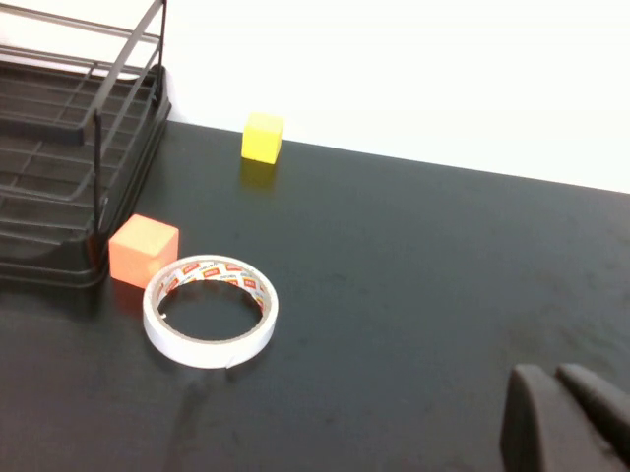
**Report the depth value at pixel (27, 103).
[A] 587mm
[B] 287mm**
A

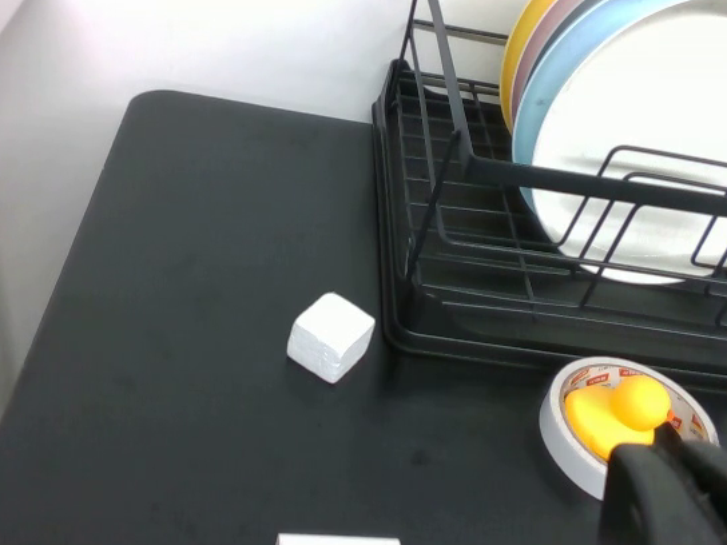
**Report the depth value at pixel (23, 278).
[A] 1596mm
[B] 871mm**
B

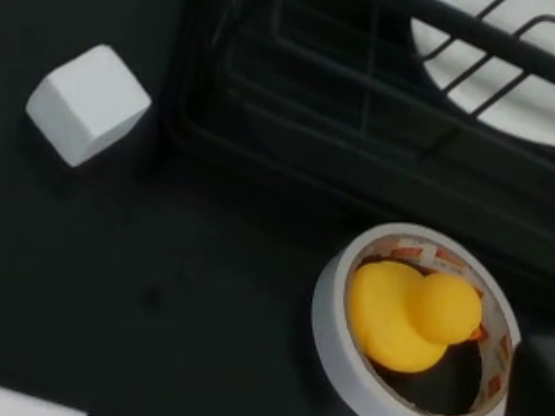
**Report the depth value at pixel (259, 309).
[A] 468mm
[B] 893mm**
A

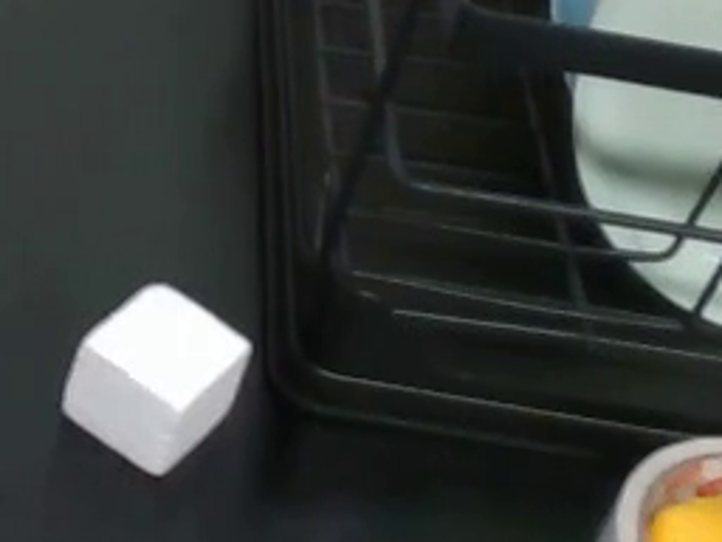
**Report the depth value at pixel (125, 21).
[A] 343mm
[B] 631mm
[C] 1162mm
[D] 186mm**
B

